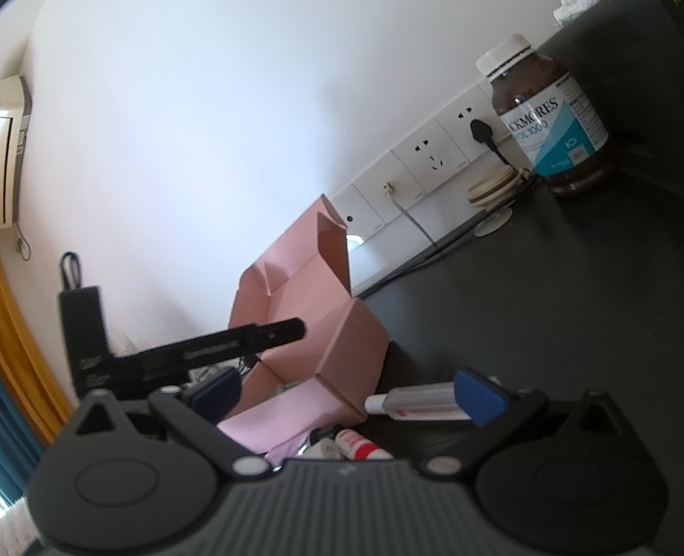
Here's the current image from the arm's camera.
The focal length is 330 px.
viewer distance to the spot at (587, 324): 14.9 cm
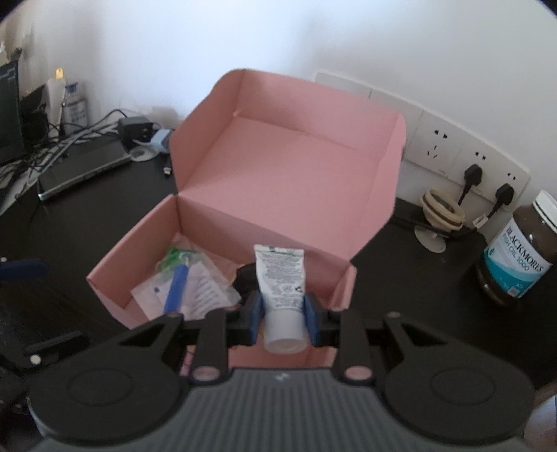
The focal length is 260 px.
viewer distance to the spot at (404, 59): 27.9 cm
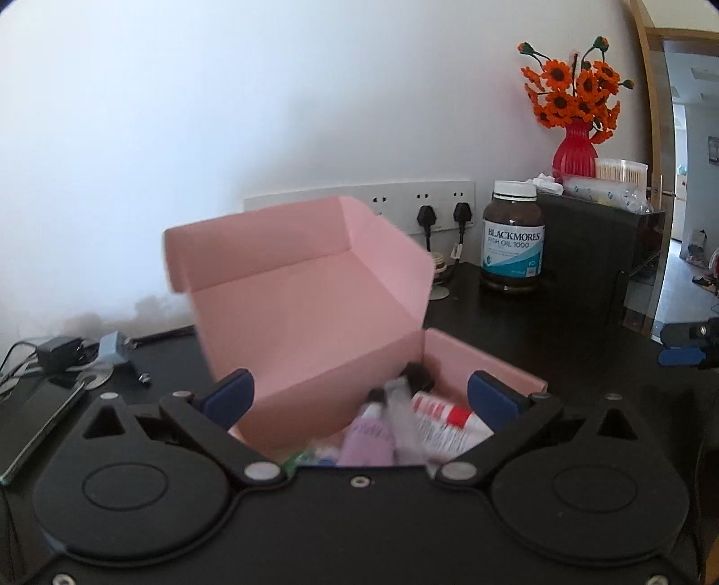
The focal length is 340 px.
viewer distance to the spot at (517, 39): 53.3 cm
